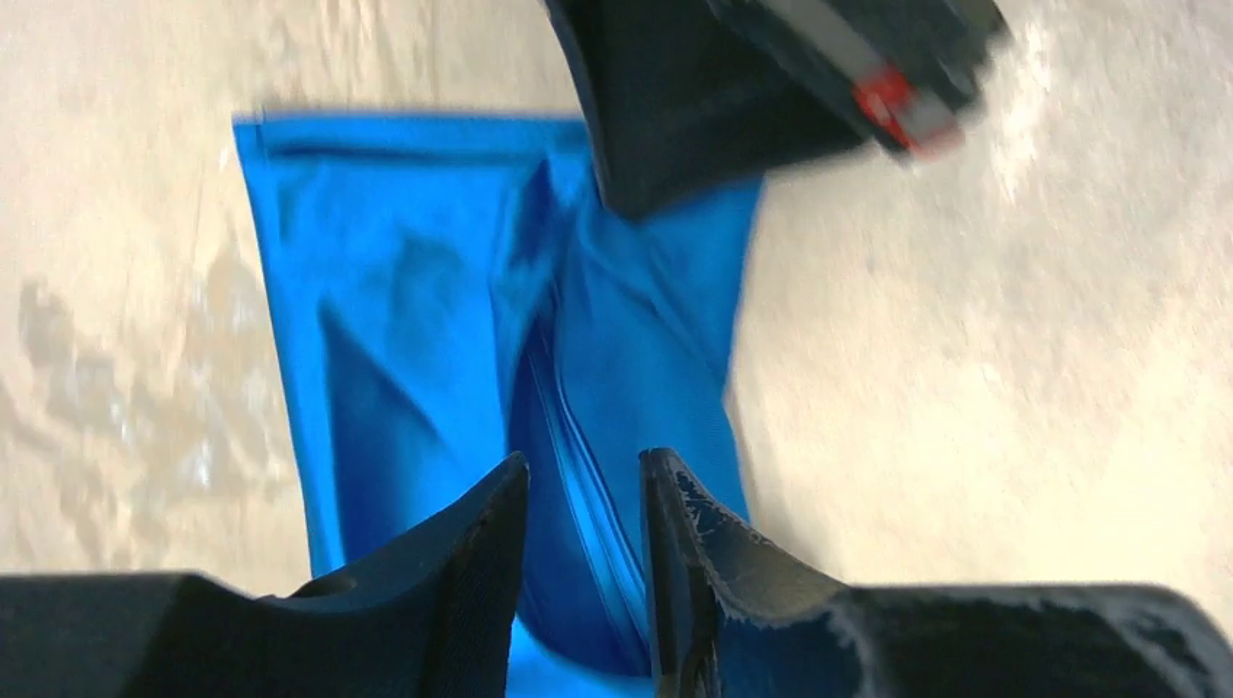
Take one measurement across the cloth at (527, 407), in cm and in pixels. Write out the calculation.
Real size ≈ 15.3 cm
Endpoints: (287, 400), (724, 413)
Size in the image = √((724 − 287)² + (413 − 400)²) = 437 px
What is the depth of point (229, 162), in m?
0.20
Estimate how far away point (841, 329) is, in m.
0.19
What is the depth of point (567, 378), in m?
0.20
